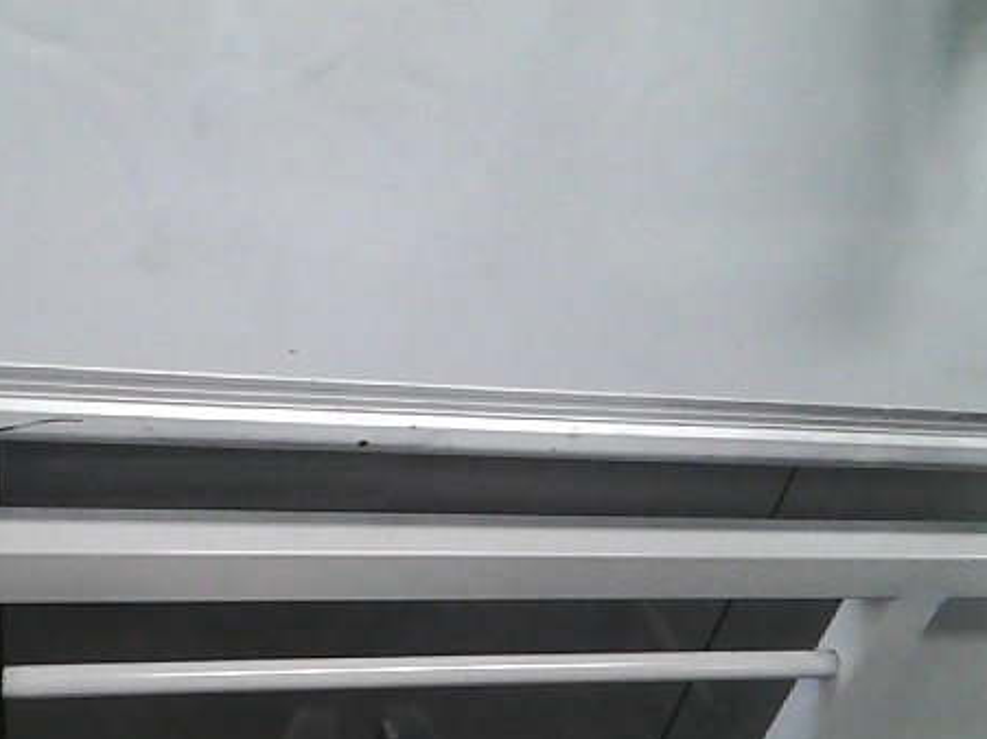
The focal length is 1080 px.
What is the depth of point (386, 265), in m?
0.263
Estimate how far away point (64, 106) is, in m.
0.227
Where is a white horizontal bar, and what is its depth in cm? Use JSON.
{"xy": [390, 672], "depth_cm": 35.3}
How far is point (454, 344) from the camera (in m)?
0.281
